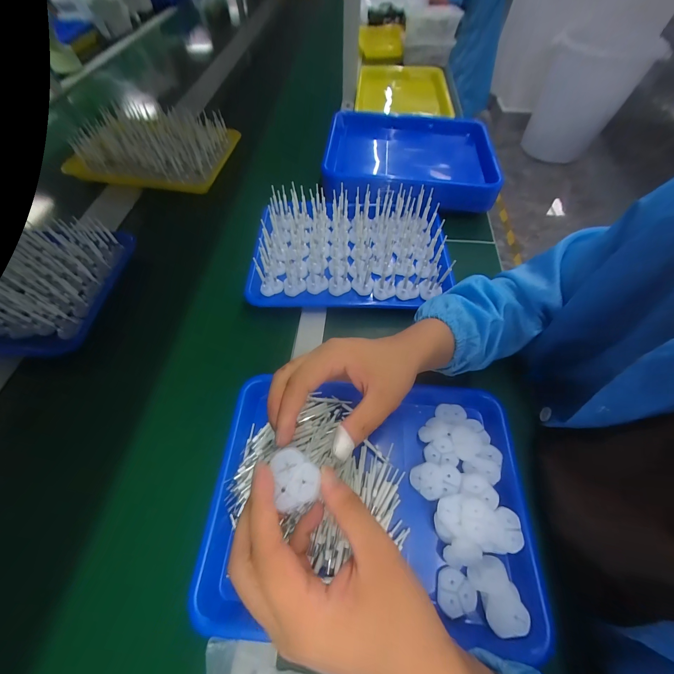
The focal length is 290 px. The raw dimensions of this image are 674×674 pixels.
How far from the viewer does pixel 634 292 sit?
0.236 meters

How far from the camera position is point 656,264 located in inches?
8.56

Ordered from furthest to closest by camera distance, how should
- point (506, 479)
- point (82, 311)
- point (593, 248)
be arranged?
point (82, 311), point (506, 479), point (593, 248)

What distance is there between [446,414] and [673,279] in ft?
0.781

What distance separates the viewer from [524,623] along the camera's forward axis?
0.857 ft

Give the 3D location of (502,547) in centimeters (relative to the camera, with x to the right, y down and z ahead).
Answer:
(16.5, 21.0, 28.7)

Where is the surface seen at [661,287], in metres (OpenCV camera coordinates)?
(0.245, -0.038, 0.217)

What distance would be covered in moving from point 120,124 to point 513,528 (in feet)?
3.189

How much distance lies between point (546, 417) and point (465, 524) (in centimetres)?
17.5

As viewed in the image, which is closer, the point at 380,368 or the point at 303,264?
the point at 380,368

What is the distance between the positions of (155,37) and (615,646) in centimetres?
209.9

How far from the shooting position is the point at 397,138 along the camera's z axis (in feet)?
2.139

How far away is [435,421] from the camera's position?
1.184 ft

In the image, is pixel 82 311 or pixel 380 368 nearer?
pixel 380 368

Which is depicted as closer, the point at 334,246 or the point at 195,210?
the point at 334,246

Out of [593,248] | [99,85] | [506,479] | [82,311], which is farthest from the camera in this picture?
[99,85]

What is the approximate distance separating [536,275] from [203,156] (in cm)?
68.5

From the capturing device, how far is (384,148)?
67.6 cm

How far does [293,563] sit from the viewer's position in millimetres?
163

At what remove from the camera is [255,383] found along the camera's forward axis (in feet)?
1.215

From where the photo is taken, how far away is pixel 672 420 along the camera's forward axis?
8.12 inches

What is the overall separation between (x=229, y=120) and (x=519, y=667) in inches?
86.28

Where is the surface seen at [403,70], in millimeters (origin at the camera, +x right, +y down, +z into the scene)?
(203, -809, 875)
